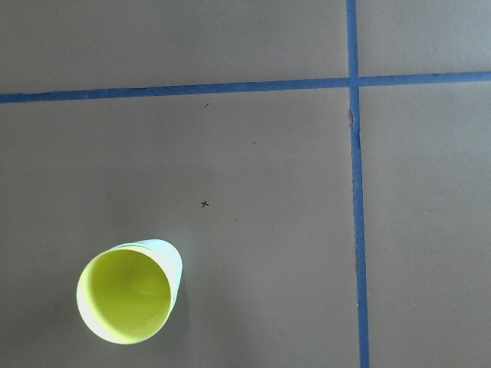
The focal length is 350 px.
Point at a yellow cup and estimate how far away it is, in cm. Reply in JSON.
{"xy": [128, 285], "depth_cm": 36.0}
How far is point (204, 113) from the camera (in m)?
0.38
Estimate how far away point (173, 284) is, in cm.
29.7
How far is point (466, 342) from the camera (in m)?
0.38
